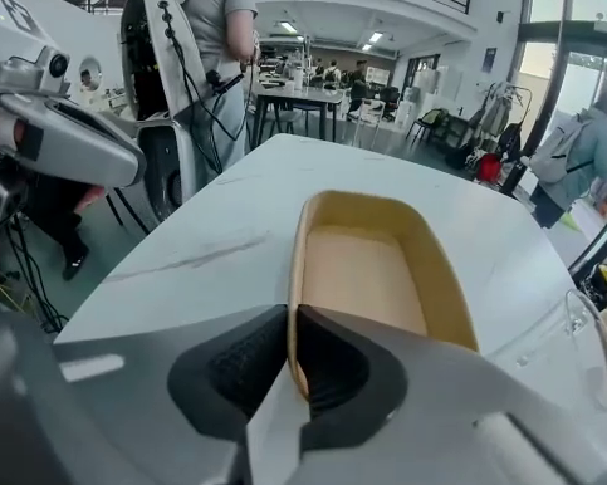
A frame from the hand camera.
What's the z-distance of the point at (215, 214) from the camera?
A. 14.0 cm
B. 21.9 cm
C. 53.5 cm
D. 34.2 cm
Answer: B. 21.9 cm
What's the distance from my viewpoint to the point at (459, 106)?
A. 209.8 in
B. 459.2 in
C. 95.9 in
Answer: C. 95.9 in
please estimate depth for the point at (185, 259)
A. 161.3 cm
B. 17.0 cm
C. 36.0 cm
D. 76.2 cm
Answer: B. 17.0 cm
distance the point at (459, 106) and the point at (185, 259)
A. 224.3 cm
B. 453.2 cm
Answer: B. 453.2 cm
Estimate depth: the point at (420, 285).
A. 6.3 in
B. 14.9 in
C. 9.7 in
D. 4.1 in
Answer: A. 6.3 in
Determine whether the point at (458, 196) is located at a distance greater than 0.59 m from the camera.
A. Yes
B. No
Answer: B. No
